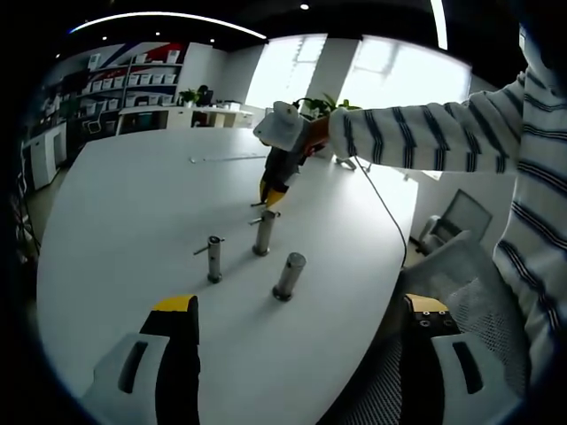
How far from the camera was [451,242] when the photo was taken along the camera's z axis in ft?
0.82

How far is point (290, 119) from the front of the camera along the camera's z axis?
0.25 m

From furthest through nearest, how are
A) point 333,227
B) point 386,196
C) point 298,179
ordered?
point 386,196 > point 298,179 > point 333,227

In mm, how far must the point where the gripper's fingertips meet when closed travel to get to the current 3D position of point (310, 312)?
108

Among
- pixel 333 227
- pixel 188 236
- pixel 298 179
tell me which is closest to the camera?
pixel 188 236

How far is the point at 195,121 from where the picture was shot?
3.12 meters

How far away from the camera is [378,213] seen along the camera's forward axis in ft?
1.79

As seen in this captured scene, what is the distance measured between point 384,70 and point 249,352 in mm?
3139

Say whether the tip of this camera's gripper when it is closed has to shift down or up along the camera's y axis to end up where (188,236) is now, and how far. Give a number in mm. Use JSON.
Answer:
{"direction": "up", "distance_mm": 29}

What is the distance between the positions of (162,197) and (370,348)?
0.43m

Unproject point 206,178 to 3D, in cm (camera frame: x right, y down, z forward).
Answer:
(-22.0, -9.4, 41.5)

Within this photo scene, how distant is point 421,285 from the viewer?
0.26 meters

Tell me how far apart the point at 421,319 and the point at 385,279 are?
0.808 feet

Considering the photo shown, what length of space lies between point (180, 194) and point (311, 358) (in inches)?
14.12

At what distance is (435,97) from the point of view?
1.60 metres

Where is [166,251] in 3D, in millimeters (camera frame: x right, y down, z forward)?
(-178, 46, 208)

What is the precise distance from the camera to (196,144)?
2.036ft

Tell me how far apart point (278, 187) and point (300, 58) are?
375.5cm

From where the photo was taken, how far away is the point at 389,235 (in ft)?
1.45

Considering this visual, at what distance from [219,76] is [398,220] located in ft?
19.22

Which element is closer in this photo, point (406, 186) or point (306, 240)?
point (306, 240)

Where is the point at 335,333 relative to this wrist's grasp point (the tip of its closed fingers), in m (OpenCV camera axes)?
(0.041, 0.078, 0.072)

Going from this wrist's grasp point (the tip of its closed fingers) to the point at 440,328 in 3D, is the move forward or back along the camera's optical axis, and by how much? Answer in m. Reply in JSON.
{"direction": "back", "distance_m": 0.054}

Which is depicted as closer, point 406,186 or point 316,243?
point 316,243

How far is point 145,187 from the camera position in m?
0.30

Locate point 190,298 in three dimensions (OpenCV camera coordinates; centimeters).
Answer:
(-6.3, 4.8, 9.1)

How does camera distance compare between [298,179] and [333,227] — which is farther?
[298,179]
